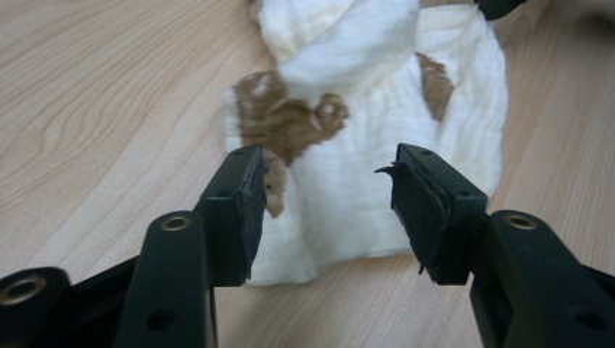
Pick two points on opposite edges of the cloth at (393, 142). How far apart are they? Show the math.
True size ≈ 12.9 cm
Opposite edges: (226, 142), (499, 142)
Size in the image = 499 − 226 = 273 px
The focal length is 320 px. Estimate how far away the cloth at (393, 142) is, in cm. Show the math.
Distance from the camera = focal length × true size / size in the image = 320 × 12.9 / 273 = 15.1 cm
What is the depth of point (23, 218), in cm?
12.9
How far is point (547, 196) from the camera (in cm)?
17.1
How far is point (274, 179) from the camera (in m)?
0.140
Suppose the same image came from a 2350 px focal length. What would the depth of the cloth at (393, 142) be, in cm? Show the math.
Distance from the camera = focal length × true size / size in the image = 2350 × 12.9 / 273 = 111.0 cm
